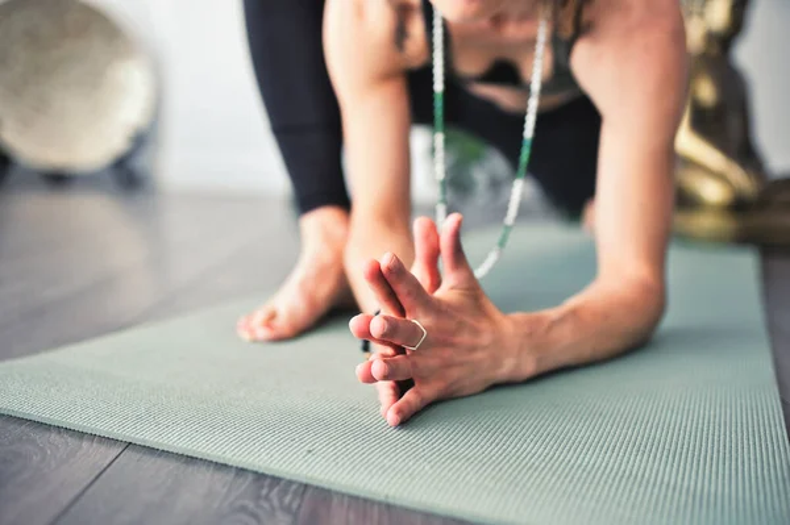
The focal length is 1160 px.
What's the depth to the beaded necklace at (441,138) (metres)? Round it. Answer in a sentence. In this image, the depth of the beaded necklace at (441,138) is roughly 1.4 m.
